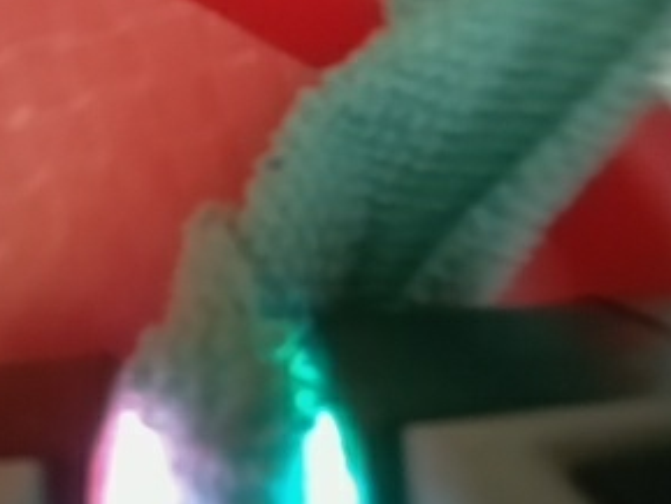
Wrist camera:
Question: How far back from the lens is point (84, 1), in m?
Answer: Close to 0.099 m.

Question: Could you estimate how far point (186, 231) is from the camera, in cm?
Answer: The depth is 10.3 cm.

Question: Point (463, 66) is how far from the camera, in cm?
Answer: Around 8.8 cm.

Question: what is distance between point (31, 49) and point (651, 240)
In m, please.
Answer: That's roughly 0.084 m.

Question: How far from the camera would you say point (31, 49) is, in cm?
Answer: It's 9.8 cm away.

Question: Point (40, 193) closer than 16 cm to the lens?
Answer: yes

